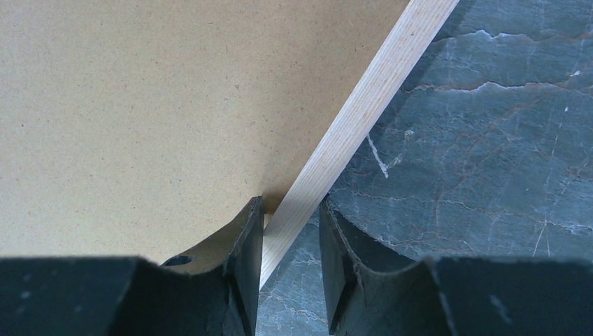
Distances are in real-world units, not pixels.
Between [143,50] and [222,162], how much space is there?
67mm

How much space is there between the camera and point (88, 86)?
0.513 feet

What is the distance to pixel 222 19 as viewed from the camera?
13.8cm

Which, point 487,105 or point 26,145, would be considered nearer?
point 487,105

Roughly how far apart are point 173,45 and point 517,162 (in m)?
0.169

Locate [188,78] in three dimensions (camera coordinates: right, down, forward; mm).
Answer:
(-52, -44, 146)

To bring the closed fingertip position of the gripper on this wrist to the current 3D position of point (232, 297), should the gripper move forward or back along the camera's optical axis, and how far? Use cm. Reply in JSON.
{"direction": "back", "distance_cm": 8.4}

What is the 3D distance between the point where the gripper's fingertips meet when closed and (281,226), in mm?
13

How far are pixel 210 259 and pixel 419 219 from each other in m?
0.112

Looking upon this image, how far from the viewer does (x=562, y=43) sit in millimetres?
123

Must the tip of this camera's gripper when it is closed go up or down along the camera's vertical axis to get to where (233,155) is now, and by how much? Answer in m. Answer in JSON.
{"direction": "up", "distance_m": 0.023}

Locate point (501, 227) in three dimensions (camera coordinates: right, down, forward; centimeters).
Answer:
(9.9, 2.8, 14.3)

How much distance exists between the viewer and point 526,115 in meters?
0.131

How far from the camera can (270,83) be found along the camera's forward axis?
141 millimetres

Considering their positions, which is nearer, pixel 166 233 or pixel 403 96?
pixel 403 96

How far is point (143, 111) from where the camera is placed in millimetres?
154

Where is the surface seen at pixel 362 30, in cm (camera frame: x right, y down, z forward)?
(2.9, -6.0, 13.0)

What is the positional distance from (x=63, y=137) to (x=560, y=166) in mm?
248

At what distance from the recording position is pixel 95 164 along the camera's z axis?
0.166m

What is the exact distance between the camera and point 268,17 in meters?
0.135

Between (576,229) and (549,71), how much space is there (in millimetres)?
73

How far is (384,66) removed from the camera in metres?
0.128

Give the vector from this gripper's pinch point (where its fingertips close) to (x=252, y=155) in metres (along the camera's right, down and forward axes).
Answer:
(-0.019, -0.023, 0.001)

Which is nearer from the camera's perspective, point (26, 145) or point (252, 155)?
point (252, 155)

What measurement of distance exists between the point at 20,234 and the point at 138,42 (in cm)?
14.7
